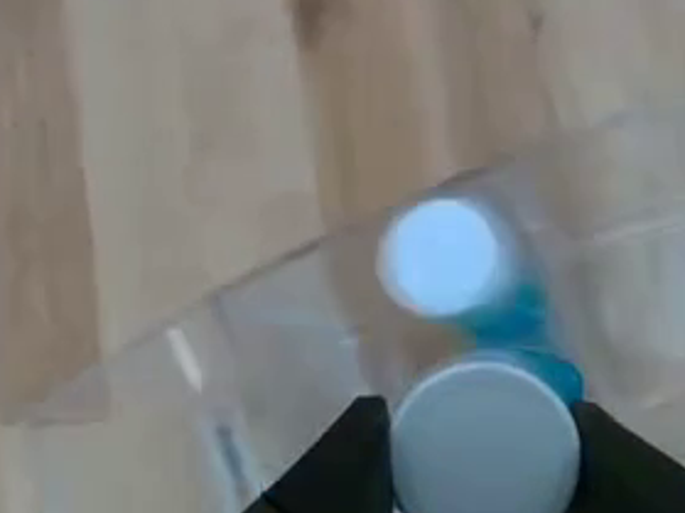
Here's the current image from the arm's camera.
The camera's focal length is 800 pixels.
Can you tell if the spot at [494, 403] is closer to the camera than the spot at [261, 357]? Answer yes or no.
yes
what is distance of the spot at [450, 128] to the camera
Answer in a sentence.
The spot at [450, 128] appears at a camera distance of 24.8 cm.
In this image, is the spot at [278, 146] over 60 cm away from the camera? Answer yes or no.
no
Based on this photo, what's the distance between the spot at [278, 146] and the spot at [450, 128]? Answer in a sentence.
The spot at [450, 128] lies at a distance from the spot at [278, 146] of about 5.8 cm.
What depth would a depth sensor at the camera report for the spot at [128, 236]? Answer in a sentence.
The spot at [128, 236] sits 28.1 cm from the camera.
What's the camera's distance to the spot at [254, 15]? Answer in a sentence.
The z-distance from the camera to the spot at [254, 15] is 27.8 cm.
